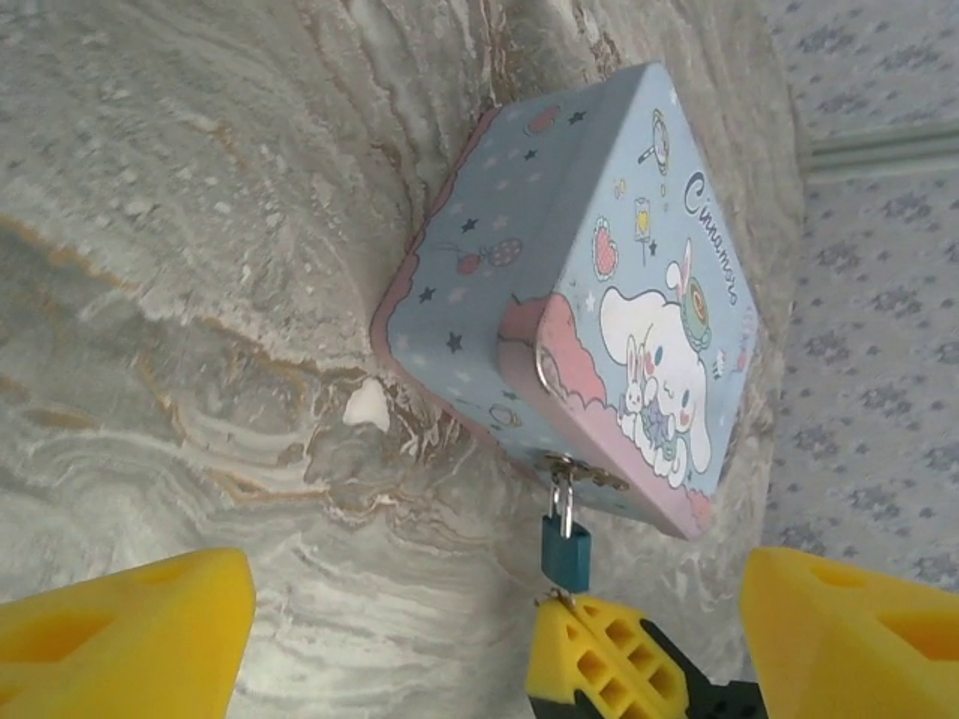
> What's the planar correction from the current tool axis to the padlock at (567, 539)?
Right: 32 mm, down: 94 mm
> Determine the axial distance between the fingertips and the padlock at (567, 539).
108 mm
